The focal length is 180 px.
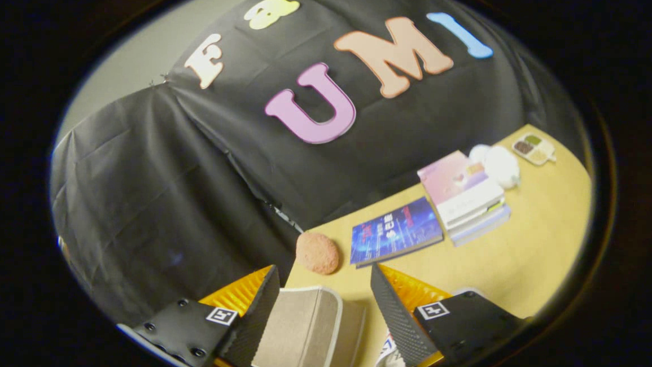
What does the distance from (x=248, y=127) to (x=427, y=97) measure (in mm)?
744

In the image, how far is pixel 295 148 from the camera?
77.2 centimetres

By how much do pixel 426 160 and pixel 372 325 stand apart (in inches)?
26.25

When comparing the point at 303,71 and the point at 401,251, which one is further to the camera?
the point at 303,71

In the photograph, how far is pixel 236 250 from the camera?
0.66 metres

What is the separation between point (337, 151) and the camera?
73.4 cm

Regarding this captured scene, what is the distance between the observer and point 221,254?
0.60 metres

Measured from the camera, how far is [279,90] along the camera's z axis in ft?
2.08

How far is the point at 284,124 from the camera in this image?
0.72 meters

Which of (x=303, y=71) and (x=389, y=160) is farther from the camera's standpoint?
(x=389, y=160)

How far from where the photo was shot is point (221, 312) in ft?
0.18

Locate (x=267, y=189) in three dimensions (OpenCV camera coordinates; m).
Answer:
(-0.288, 0.034, 0.877)

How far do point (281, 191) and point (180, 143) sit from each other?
2.002 feet

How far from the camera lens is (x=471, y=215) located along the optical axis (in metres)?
0.31

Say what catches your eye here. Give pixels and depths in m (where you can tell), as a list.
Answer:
- light wooden table (524, 256)
- small tray (534, 147)
- blue book (395, 231): 0.480 m
- storage box (307, 332)
- shoe (387, 360)

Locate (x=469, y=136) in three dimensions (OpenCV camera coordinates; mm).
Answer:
(556, -221, 537)

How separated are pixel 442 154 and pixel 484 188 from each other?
34.8 centimetres
